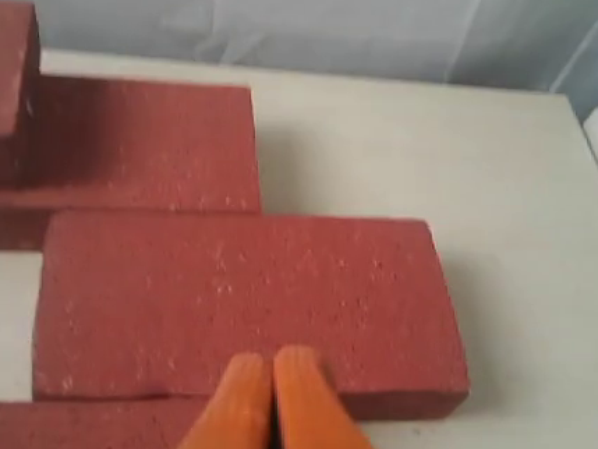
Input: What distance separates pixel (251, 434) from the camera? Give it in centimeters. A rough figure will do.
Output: 9
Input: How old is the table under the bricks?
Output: The photo can't show how old the table is.
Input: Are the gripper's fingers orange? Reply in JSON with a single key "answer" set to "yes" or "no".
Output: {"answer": "yes"}
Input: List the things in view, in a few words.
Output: Red bricks, pale tabletop, orange gripper fingers, greyish backdrop
